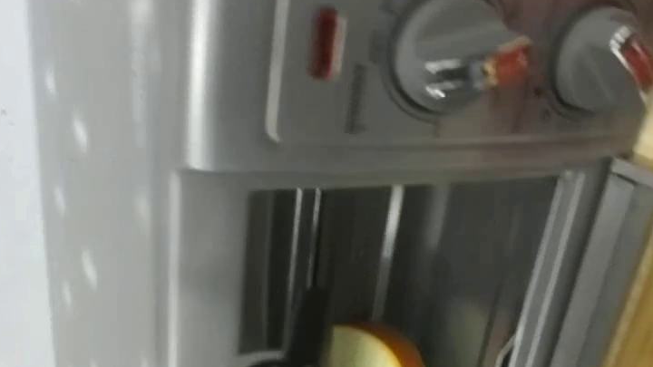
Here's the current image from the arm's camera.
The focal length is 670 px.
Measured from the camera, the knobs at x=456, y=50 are 188 mm away.
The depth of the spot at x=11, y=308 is 524 mm.
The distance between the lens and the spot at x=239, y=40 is 184 mm.
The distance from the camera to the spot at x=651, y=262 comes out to 336 mm.
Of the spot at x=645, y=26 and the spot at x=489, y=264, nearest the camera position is the spot at x=645, y=26.
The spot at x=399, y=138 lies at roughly 207 mm from the camera.
